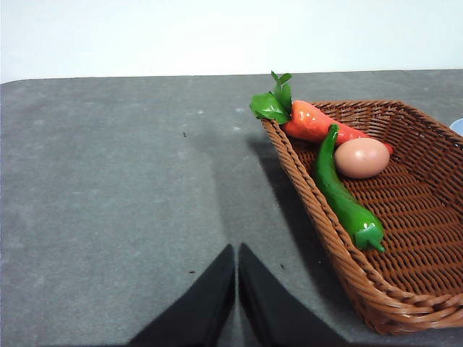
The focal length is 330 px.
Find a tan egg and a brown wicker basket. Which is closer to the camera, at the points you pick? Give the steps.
Tan egg: at (360, 158), depth ≈ 34.3 cm
Brown wicker basket: at (404, 303), depth ≈ 17.4 cm
Comparison: 17.4 < 34.3
Closer to the camera: brown wicker basket
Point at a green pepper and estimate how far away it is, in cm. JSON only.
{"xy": [362, 225], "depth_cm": 25.2}
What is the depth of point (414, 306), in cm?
17.1
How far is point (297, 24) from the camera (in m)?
0.712
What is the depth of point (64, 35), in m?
0.649
